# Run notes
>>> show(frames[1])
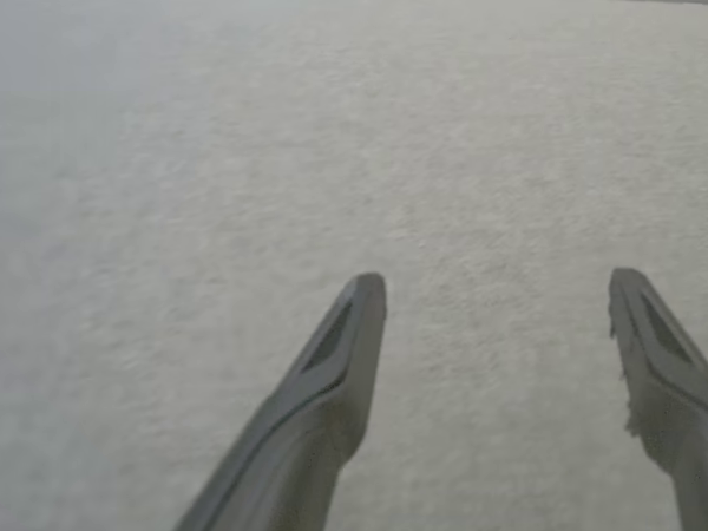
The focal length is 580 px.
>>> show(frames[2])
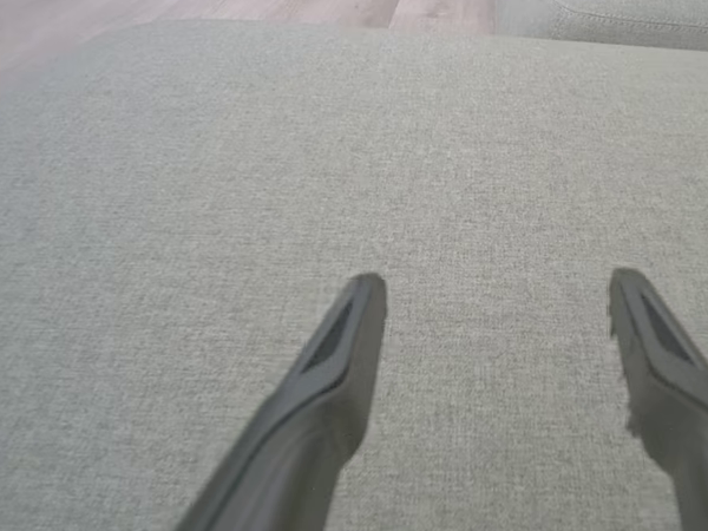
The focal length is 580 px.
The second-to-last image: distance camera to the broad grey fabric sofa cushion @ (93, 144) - 23.9 centimeters
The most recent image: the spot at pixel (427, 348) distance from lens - 20.7 centimeters
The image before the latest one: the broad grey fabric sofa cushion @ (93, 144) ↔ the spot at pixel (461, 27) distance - 18.8 centimeters
